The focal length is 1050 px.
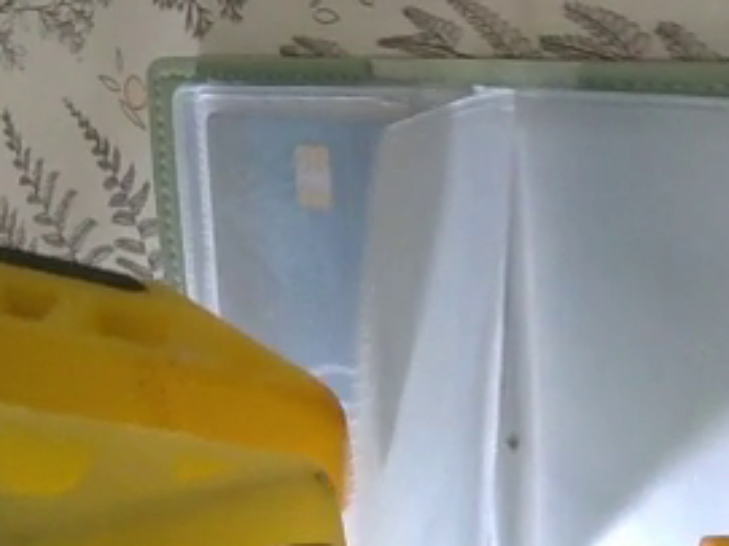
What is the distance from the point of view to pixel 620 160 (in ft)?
0.465

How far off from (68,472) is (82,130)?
0.164 metres

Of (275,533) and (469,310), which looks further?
(469,310)

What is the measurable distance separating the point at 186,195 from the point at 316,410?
99mm

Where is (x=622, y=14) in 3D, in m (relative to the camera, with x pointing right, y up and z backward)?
(0.037, 0.037, -0.145)

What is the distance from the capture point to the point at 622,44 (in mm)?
146

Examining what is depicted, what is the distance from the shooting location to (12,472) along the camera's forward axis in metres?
0.097

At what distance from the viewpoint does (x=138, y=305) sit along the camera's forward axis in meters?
0.135

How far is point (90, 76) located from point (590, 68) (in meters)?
0.134

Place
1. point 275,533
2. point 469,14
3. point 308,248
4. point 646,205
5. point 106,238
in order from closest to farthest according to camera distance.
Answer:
point 275,533, point 646,205, point 469,14, point 308,248, point 106,238

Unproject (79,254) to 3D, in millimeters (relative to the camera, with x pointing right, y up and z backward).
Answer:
(-67, 5, -262)

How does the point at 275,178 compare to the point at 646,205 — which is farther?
the point at 275,178

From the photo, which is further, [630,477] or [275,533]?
[630,477]

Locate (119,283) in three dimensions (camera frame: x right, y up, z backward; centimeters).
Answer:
(-3.1, -0.1, -14.0)

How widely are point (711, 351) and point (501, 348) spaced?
0.118 ft

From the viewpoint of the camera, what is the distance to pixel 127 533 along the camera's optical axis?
0.303 feet

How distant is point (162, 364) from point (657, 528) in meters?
0.076

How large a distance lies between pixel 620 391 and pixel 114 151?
0.137 meters

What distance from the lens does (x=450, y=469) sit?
16.6 centimetres

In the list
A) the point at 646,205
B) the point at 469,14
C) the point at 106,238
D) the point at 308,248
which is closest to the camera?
the point at 646,205

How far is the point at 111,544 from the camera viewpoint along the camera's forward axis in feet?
0.300

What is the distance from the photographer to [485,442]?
17.0 centimetres

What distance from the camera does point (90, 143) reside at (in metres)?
0.248
